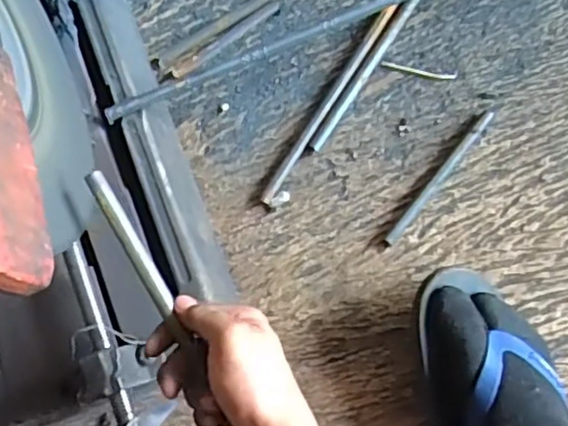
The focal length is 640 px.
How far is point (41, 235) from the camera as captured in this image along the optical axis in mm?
325

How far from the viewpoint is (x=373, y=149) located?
0.615 meters

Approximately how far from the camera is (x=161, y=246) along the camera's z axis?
55.4 centimetres

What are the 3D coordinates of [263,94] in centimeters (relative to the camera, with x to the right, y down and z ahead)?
(-2.0, -11.7, 63.7)

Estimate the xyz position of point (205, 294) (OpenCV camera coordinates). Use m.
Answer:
(-0.067, 0.070, 0.548)

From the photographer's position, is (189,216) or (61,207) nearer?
(61,207)

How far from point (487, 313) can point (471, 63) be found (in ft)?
0.776

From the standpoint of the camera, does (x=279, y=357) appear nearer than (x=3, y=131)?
No

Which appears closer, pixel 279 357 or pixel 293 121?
pixel 279 357

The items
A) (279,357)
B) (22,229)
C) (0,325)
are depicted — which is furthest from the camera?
(0,325)

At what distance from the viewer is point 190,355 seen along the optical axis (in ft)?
1.353

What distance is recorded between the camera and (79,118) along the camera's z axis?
513mm

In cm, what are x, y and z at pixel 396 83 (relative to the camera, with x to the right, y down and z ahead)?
(10.8, -12.4, 61.9)

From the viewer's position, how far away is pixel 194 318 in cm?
39.1

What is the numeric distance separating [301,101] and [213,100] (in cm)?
8.9

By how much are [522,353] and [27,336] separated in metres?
0.423

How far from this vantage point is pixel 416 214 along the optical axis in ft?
1.955

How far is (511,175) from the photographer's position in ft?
1.947

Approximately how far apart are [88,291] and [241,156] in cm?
19.8

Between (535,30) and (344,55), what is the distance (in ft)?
0.583

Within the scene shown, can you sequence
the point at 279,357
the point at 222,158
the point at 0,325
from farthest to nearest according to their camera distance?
1. the point at 222,158
2. the point at 0,325
3. the point at 279,357

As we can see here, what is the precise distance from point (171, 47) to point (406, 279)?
1.080 ft

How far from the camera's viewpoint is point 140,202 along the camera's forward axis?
571mm
